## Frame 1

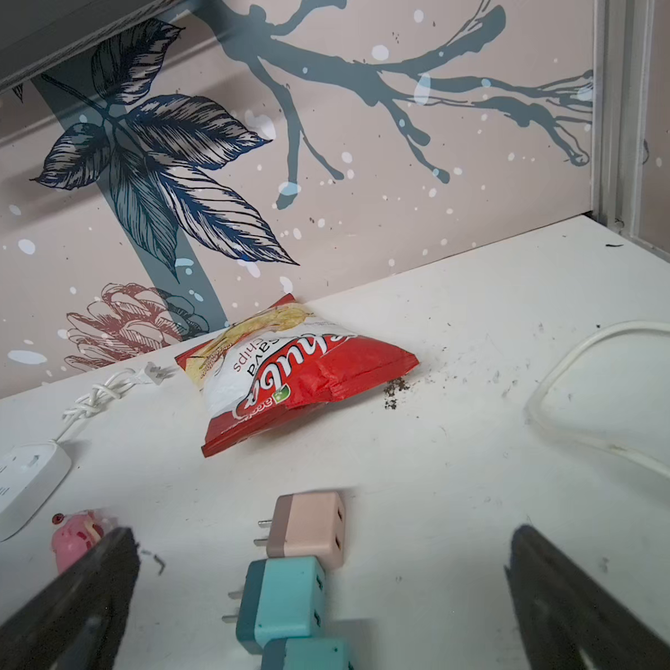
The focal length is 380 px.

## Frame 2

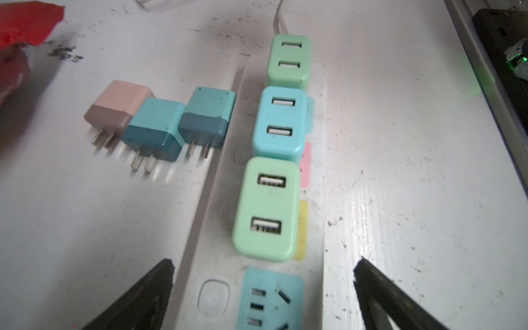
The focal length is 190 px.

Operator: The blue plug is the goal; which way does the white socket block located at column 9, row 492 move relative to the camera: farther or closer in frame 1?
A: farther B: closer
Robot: B: closer
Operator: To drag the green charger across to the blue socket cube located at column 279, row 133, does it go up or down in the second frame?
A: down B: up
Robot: B: up
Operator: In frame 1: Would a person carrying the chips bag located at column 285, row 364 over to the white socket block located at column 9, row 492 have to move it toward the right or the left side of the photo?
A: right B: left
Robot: B: left
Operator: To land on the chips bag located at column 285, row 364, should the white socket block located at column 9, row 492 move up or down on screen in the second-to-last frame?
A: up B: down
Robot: A: up
